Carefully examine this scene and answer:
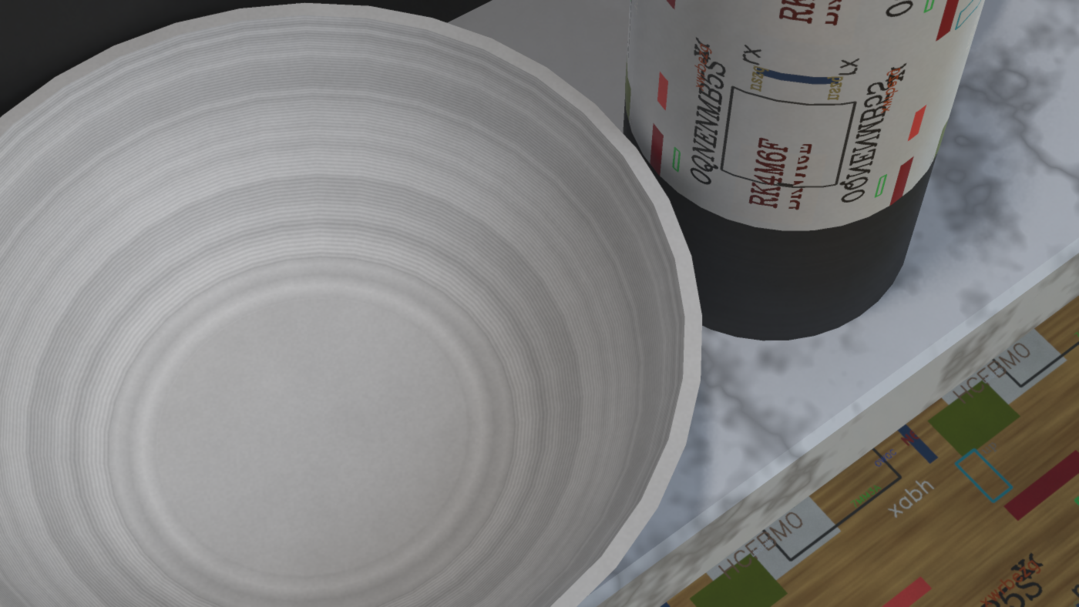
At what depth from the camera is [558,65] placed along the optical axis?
0.403m

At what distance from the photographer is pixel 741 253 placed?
0.342m

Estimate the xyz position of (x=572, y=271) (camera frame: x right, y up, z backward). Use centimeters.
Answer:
(0.6, 0.6, -35.2)

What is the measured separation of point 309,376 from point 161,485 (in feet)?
0.115

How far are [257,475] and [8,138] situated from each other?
0.077m

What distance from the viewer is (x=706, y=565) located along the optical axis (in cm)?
36.9

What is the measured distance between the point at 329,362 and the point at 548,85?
0.069 metres

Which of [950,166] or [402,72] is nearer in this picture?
[402,72]

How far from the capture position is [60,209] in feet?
1.159

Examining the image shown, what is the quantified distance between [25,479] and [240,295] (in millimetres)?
58

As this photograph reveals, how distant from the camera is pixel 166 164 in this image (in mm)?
363

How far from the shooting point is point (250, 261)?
37.1 cm

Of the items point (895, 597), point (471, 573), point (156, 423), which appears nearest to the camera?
point (471, 573)

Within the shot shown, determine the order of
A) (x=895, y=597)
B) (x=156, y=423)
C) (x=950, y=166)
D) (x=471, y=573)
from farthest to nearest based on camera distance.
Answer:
(x=895, y=597), (x=950, y=166), (x=156, y=423), (x=471, y=573)

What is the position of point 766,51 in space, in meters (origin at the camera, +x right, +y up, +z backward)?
(0.036, 0.040, -0.292)

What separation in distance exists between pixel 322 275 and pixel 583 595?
0.106m

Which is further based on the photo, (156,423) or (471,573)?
(156,423)

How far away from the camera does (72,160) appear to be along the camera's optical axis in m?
0.352

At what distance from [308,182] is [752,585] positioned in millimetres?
758

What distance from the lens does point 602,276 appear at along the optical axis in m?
0.346

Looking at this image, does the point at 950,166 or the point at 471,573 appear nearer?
the point at 471,573

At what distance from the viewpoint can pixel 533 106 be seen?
0.350m

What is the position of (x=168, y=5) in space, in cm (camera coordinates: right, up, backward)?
(-7.1, 5.7, -35.4)
